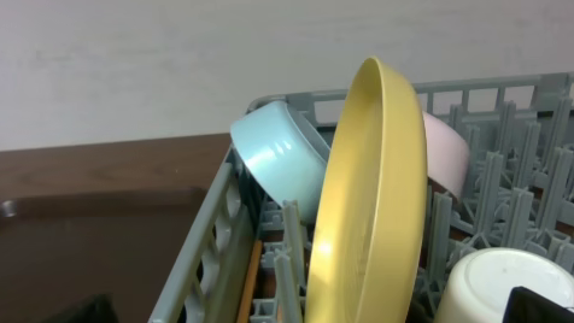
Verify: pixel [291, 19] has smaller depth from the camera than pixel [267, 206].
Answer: no
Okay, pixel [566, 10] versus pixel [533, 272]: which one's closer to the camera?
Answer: pixel [533, 272]
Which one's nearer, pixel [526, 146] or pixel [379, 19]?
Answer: pixel [526, 146]
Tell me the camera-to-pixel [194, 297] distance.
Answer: 230 millimeters
